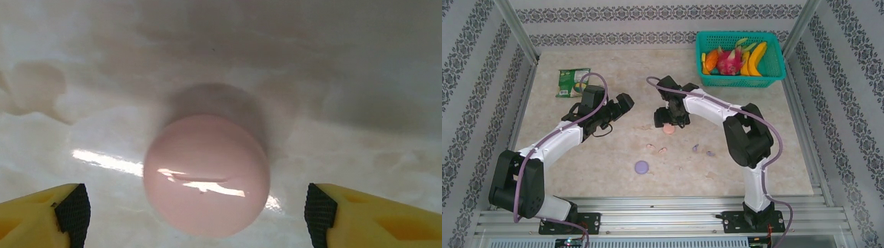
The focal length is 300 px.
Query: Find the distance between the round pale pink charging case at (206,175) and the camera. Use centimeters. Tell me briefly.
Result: Maybe 11.1 cm.
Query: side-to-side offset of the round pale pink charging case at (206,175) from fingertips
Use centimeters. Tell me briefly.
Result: 0.3 cm right.
